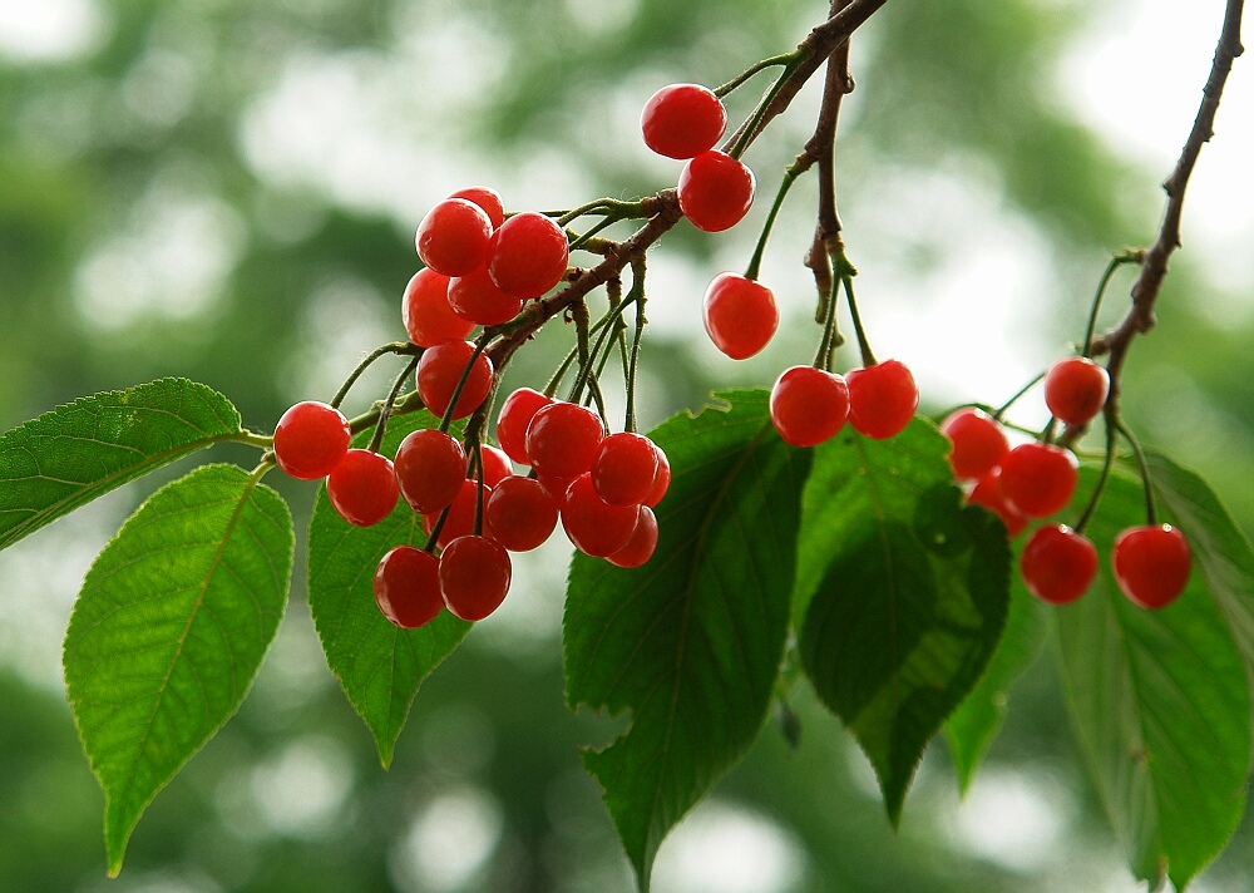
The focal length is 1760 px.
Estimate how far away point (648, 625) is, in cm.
23.1
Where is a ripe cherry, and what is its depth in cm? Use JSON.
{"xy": [1151, 565], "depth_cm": 25.7}
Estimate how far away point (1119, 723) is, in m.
0.288
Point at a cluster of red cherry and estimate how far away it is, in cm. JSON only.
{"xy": [1051, 492], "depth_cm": 25.7}
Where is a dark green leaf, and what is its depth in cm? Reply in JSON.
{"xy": [173, 631], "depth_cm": 22.0}
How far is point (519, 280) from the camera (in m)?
0.187
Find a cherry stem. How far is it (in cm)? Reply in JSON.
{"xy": [770, 220], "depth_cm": 20.4}
